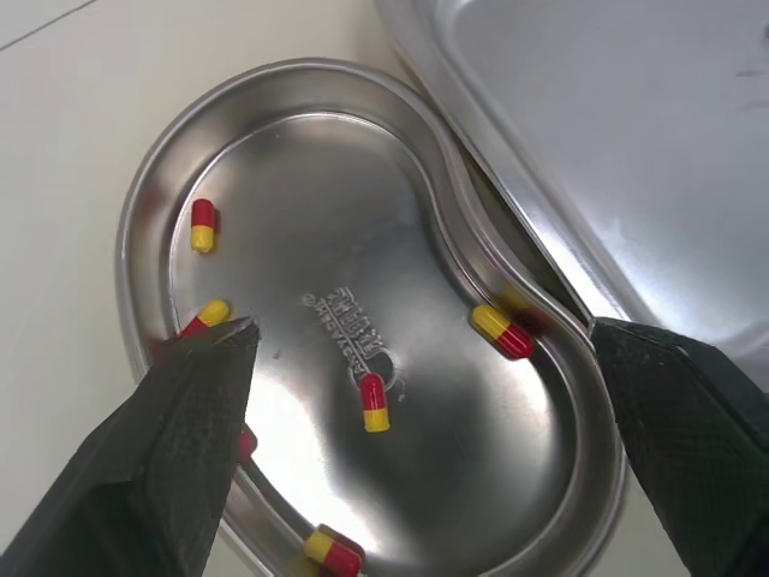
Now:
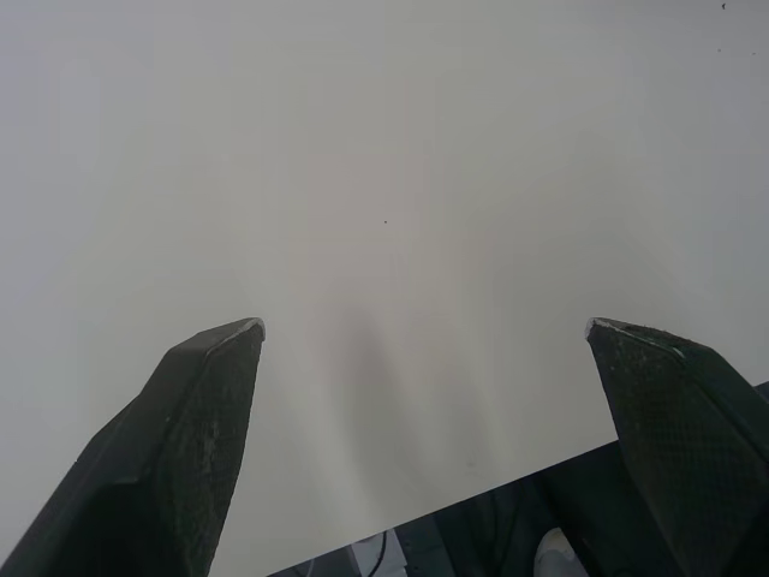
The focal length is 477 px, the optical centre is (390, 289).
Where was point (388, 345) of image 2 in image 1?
out of view
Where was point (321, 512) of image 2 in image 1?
out of view
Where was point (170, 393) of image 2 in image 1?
on the gripper
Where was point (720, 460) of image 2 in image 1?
on the gripper
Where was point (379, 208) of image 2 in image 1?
out of view
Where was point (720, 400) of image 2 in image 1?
on the gripper
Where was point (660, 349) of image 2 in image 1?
on the gripper
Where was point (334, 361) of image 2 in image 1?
out of view
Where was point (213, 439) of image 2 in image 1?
on the gripper
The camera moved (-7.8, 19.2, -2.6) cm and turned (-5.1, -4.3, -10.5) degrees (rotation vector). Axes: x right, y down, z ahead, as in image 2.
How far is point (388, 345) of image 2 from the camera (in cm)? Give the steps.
Same point in image 1: out of view, so can't triangulate
Estimated depth ~ 16.8 cm
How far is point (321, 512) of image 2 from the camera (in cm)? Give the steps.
Same point in image 1: out of view, so can't triangulate
Estimated depth ~ 16.2 cm
